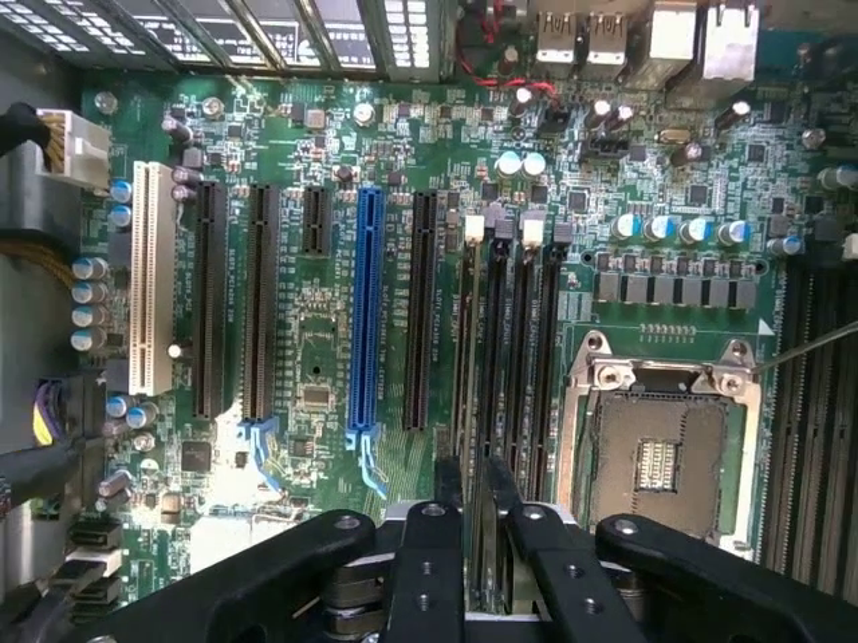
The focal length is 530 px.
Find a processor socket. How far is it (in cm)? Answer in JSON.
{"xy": [664, 449], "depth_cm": 20.3}
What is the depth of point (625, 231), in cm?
19.4
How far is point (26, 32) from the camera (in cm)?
17.4
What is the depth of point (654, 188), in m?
0.20
